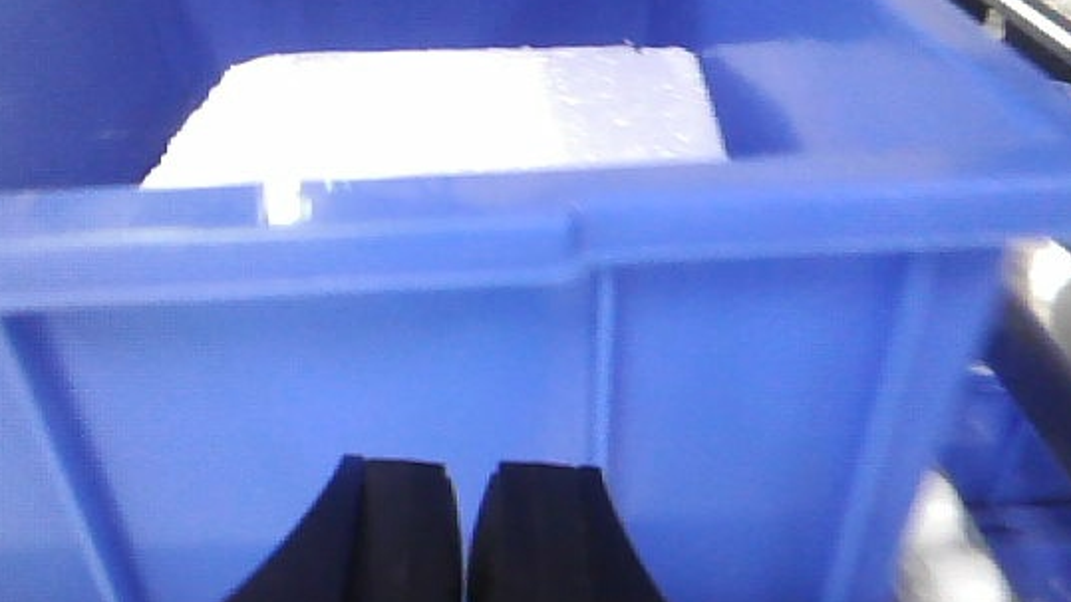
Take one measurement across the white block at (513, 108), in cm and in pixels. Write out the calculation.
Actual size ≈ 24.2 cm
Opposite edges: (187, 122), (709, 101)
Apparent size = √((709 − 187)² + (122 − 101)²) = 522 px
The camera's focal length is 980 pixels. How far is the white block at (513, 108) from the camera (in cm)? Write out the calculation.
Distance from the camera = focal length × actual size ÷ apparent size = 980 × 24.2 ÷ 522 = 45.4 cm
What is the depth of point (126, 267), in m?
0.194
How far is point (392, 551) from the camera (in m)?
0.096
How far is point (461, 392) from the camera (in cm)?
23.7
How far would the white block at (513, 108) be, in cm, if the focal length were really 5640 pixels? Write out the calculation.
Distance from the camera = focal length × actual size ÷ apparent size = 5640 × 24.2 ÷ 522 = 261.5 cm
